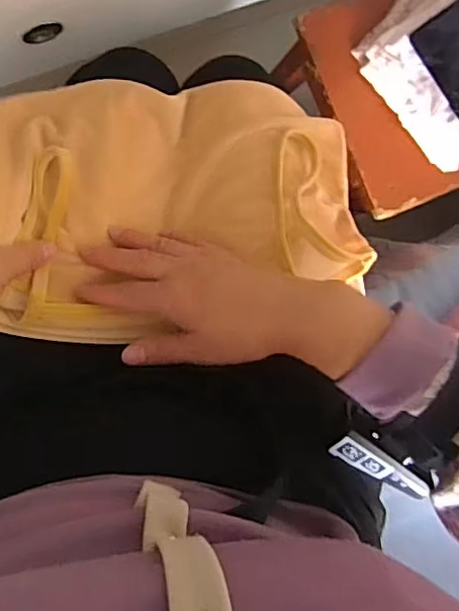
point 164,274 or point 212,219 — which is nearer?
point 164,274

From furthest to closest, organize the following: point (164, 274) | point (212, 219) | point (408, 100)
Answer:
1. point (408, 100)
2. point (212, 219)
3. point (164, 274)

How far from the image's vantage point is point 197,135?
46.5cm

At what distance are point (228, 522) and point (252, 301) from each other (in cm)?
12.9

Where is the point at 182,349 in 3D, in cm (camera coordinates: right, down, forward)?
(-3.2, 2.4, 38.5)

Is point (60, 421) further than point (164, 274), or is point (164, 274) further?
point (60, 421)

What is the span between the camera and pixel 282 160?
446 millimetres

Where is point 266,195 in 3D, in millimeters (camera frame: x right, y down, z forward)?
(27, -88, 442)

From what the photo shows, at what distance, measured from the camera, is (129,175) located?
1.471 ft

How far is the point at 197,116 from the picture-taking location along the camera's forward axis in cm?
46.8

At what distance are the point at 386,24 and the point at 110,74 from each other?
0.269 meters

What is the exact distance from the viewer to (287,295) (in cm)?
36.5

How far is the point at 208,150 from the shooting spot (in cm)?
46.1

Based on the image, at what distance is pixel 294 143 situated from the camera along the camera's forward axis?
46.7cm

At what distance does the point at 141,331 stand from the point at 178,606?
201 millimetres

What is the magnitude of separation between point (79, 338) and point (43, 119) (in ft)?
0.576

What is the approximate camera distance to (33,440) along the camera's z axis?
1.522 ft

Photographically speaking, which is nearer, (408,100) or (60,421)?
(60,421)

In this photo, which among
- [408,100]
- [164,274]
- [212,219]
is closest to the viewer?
[164,274]

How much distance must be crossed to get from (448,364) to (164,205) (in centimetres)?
23.7

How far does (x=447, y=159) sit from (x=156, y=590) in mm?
480

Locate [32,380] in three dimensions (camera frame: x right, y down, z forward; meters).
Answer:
(-0.156, 0.054, 0.465)

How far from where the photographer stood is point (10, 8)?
1.500 feet
